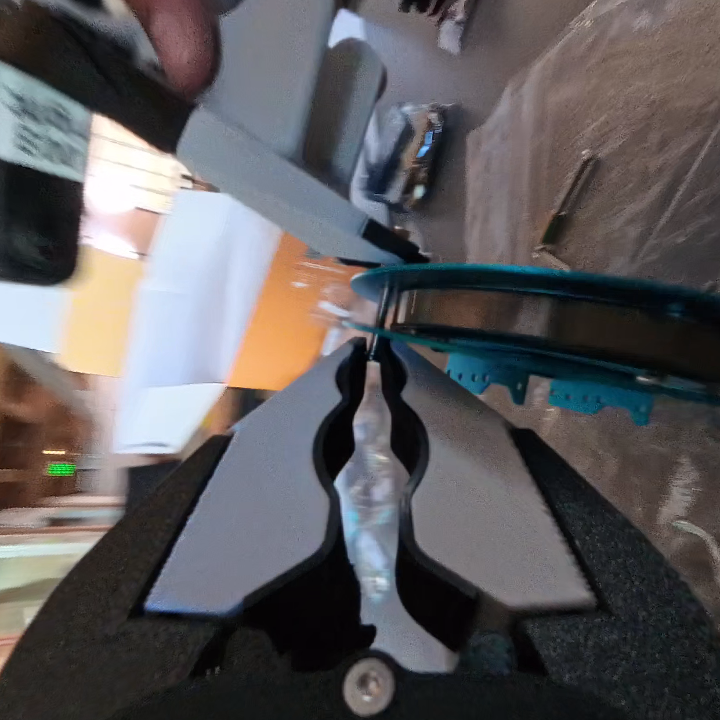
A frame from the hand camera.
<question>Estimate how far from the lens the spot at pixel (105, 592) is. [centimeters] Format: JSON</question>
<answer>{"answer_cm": 6.5}</answer>
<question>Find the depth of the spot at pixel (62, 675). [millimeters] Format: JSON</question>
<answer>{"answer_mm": 56}</answer>
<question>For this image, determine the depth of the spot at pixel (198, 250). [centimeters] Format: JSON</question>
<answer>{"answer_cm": 83.6}</answer>
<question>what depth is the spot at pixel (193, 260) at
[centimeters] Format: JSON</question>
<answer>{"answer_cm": 85.8}</answer>
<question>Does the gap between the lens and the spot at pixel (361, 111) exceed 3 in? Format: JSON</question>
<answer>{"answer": true}</answer>
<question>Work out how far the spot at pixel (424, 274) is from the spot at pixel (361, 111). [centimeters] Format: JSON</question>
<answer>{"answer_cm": 7.4}</answer>
